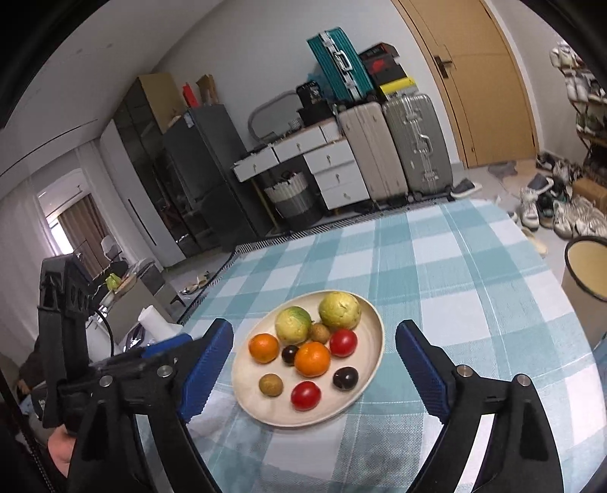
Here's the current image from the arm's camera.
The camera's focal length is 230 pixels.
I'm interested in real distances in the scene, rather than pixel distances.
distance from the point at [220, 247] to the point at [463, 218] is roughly 2.910 m
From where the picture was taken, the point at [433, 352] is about 0.083 m away.
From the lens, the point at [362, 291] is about 0.371 m away.
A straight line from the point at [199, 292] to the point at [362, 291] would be 2.052 m long.
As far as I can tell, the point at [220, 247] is 2.886 m from the camera.
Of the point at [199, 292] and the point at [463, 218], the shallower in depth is the point at [463, 218].
